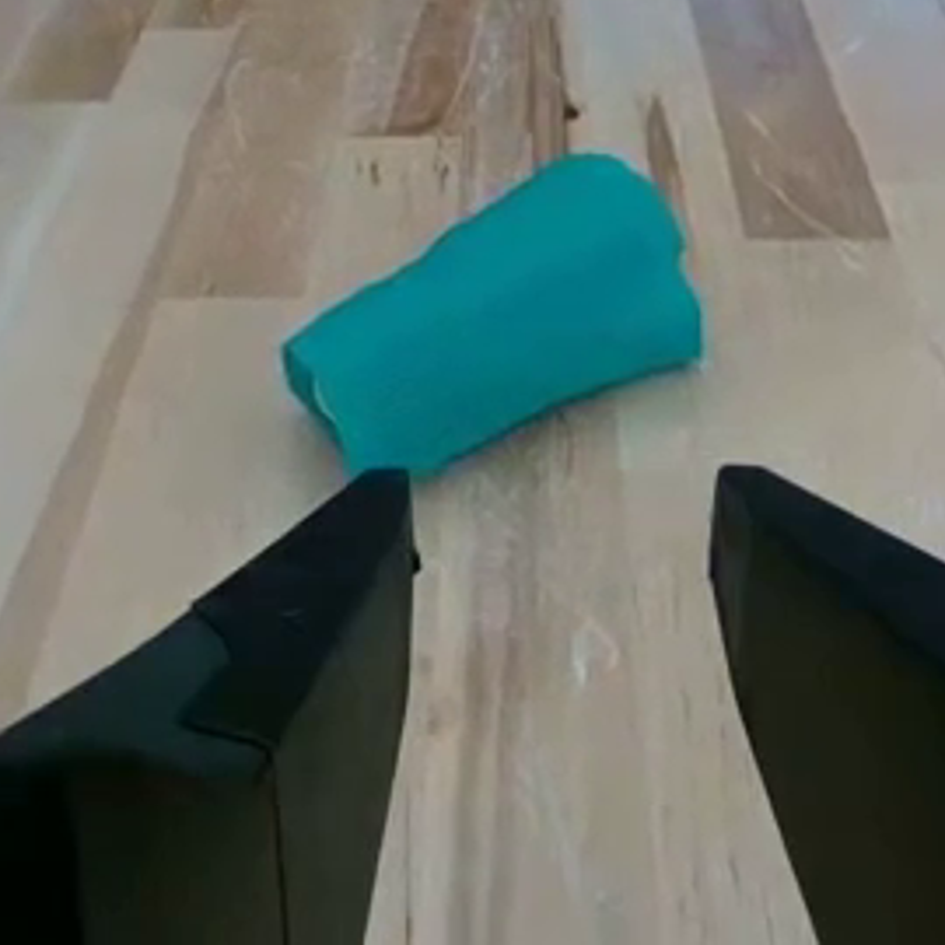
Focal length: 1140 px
Estimate the teal roll's real width, not how big it looks in the image. Reply in plain English.
=> To fit around the teal roll, the fingers should spread 5.4 cm.
how long is the teal roll
Reply in plain English.
=> Tip to tip, the teal roll measures about 11.0 cm.
Camera-to-teal roll range? Reply in plain English.
=> The teal roll has a depth from the camera of 29.3 cm.
